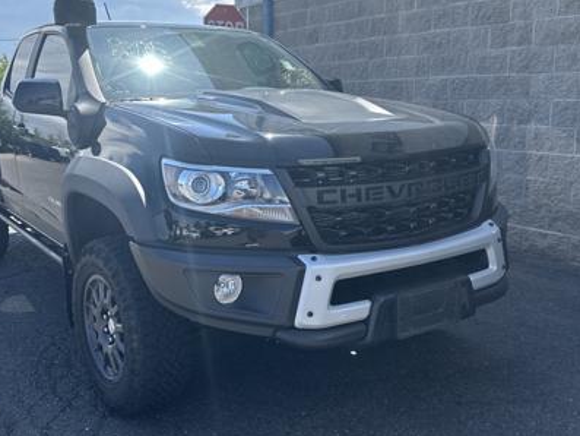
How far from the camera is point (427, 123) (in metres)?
3.22

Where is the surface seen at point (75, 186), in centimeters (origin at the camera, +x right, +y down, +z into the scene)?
(-105, -15, 330)

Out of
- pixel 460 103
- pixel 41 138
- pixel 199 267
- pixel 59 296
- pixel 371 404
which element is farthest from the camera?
pixel 460 103

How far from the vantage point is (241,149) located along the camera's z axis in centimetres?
272

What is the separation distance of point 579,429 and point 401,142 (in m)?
1.50

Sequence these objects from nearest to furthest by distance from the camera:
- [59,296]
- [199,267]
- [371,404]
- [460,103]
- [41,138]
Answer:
[199,267]
[371,404]
[41,138]
[59,296]
[460,103]

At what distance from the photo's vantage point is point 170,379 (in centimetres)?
297

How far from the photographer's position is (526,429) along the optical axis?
311cm

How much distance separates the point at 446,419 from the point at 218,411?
1.05m

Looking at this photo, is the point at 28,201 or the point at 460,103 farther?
the point at 460,103

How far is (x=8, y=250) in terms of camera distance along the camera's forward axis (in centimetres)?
658

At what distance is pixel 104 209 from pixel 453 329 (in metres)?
2.27

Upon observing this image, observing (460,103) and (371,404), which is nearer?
(371,404)

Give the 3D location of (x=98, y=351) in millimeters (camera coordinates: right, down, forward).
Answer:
(-930, 649, 3297)

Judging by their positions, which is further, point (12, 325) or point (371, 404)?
point (12, 325)

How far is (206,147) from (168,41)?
1647mm

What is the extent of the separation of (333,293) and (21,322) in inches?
106

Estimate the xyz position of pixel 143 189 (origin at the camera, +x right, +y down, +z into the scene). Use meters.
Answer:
(-0.61, -0.12, 2.83)

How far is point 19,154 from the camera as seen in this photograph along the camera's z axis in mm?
4536

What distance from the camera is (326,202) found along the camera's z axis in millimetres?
2762

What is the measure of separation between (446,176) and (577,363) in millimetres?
1486

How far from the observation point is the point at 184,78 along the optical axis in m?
3.87

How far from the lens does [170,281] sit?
272 cm
